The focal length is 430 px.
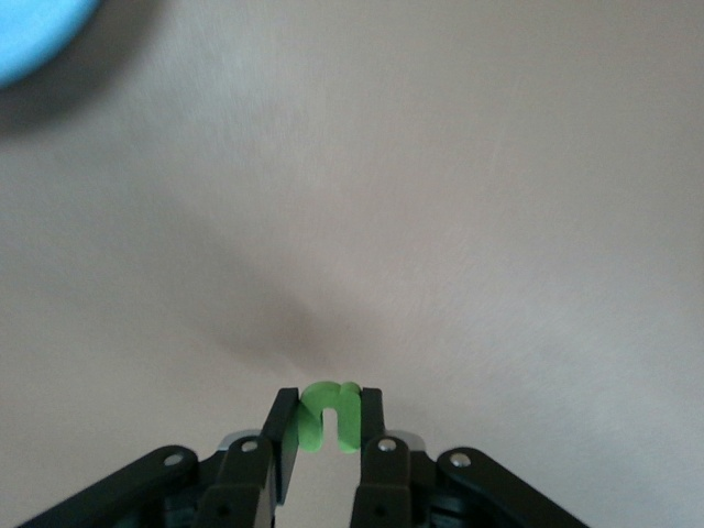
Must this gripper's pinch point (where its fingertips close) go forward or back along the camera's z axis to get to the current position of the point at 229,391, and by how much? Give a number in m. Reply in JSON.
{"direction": "forward", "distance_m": 0.039}

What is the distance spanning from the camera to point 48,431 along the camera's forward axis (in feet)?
0.674

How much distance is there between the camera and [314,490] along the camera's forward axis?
20.8 centimetres

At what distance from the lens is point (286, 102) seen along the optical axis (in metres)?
0.192

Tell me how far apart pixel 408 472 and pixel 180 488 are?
0.057 m

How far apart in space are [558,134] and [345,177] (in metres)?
0.099

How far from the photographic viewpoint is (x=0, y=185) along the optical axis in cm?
19.5

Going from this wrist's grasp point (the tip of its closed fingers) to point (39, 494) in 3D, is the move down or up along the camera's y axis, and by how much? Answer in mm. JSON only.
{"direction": "down", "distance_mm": 49}

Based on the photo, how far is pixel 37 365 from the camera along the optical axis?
0.665 ft

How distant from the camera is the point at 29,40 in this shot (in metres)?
0.172

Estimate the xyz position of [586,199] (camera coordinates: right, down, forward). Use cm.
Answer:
(10.7, -3.2, 19.5)

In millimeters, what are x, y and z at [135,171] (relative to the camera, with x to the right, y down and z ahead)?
(-101, -45, 195)

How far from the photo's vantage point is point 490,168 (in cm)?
19.4

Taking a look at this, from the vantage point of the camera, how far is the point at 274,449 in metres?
0.123

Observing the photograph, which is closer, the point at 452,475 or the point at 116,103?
the point at 452,475

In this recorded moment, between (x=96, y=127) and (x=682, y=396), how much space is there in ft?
0.994

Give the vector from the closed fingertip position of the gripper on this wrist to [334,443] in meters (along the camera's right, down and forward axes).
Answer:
(0.000, 0.023, 0.041)

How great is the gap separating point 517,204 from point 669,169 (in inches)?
2.81

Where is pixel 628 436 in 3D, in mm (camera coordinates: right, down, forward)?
(132, 81, 205)

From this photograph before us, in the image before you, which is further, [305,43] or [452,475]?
[305,43]

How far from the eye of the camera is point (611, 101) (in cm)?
19.2

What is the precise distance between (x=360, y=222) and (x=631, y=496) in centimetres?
18.9

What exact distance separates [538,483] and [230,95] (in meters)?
0.235

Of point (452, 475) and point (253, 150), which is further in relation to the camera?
point (253, 150)

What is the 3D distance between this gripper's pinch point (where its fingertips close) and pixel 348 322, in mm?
52
